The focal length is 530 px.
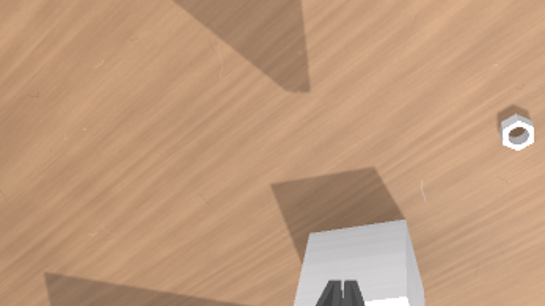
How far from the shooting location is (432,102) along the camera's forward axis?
0.539 ft

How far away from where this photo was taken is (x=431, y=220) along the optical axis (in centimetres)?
18.9

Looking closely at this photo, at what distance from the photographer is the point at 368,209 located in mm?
192

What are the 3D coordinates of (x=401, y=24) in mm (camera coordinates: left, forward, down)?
(-39, 153, -39)

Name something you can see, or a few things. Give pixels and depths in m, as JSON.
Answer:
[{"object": "cube", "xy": [379, 284], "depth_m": 0.169}, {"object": "nut", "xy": [517, 140], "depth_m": 0.162}]

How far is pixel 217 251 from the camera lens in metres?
0.218

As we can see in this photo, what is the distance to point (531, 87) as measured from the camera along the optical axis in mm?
154

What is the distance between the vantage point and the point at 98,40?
17.8 cm

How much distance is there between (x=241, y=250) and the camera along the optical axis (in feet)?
0.707

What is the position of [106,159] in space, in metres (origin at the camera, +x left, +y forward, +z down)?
(0.059, 0.204, 0.002)

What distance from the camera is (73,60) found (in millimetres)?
184
